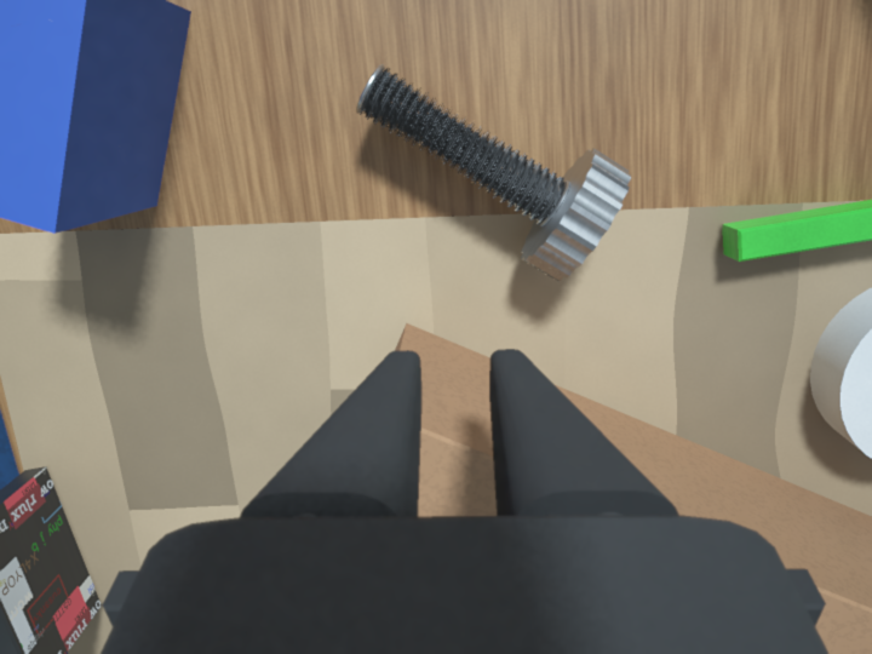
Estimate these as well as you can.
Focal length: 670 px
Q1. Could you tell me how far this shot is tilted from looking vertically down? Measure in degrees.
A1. 17

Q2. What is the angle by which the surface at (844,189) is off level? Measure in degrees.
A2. 0

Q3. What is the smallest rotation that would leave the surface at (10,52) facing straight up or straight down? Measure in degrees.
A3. 0

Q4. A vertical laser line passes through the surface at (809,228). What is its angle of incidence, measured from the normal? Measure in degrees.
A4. 1

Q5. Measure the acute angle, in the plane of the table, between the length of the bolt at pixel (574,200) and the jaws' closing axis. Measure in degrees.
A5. 32

